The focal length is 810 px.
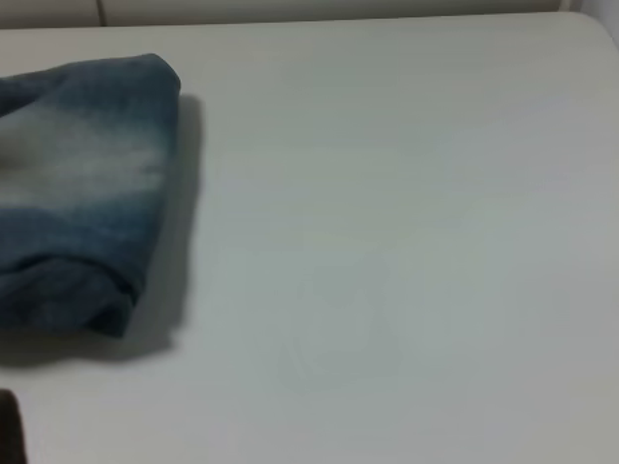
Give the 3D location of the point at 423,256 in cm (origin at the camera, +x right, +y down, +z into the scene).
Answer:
(7.1, 1.5, 50.9)

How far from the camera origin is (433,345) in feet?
1.509

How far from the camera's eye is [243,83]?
63.0cm

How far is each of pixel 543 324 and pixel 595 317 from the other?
0.106ft

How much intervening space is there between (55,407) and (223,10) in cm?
42.0

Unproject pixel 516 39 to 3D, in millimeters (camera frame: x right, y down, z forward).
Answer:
(175, -163, 689)

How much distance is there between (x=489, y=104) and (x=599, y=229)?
0.467ft

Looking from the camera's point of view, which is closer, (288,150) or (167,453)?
(167,453)

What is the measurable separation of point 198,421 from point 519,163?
0.294m

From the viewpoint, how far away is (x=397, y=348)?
458mm

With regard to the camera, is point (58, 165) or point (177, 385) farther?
point (58, 165)

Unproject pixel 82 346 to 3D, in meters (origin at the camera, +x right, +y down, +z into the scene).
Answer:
(-0.125, 0.063, 0.452)

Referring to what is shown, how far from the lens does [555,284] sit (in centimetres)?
49.5

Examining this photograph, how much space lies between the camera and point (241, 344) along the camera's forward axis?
0.457 metres

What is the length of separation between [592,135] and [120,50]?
0.380m

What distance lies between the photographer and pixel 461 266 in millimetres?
503

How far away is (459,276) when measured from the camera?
0.498 metres

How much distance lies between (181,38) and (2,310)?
1.066 feet

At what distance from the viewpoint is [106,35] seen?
693mm

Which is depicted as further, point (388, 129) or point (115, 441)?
point (388, 129)

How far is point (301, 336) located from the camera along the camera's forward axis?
0.462m
